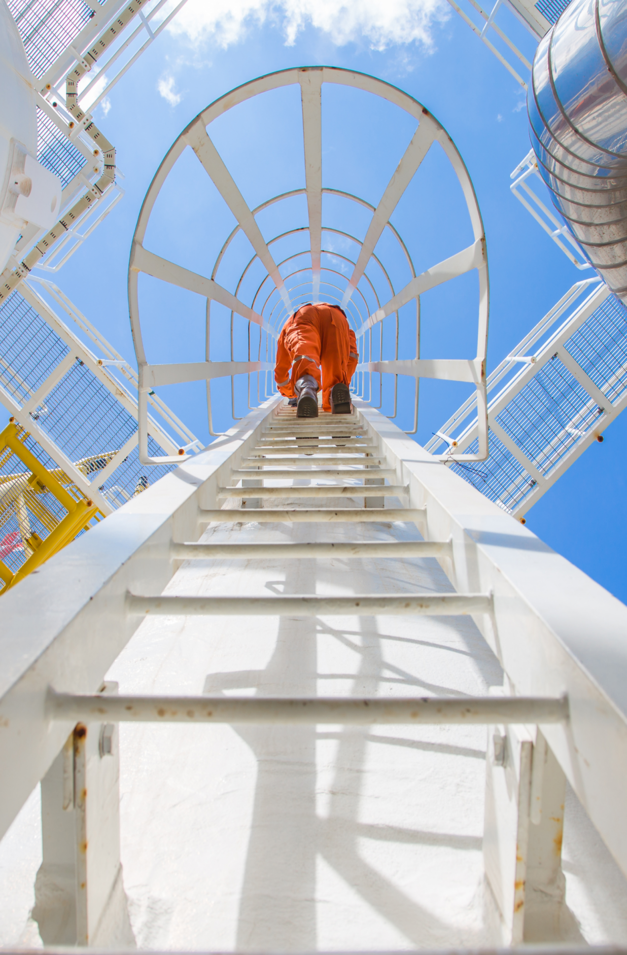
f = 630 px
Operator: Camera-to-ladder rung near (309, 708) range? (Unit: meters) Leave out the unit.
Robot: 0.569
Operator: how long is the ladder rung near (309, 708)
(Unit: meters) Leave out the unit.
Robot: 0.470
